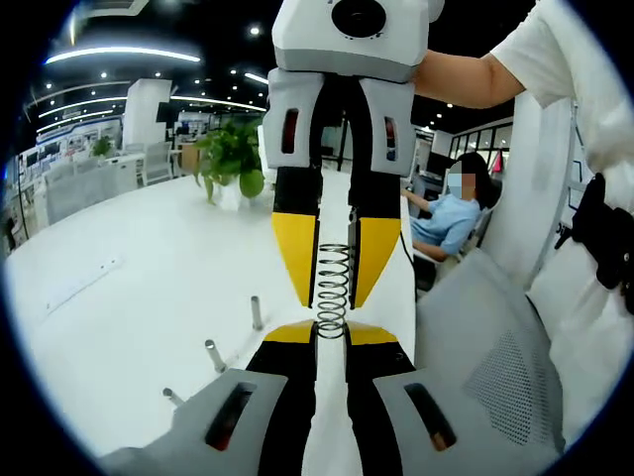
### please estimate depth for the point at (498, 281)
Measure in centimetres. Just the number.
22.3

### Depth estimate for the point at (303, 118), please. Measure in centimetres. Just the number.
9.1

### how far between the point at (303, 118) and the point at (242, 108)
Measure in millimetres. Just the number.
6549

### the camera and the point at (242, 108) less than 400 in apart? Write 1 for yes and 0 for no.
1

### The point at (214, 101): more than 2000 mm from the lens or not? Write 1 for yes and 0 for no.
1

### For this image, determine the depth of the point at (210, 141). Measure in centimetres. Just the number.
57.5

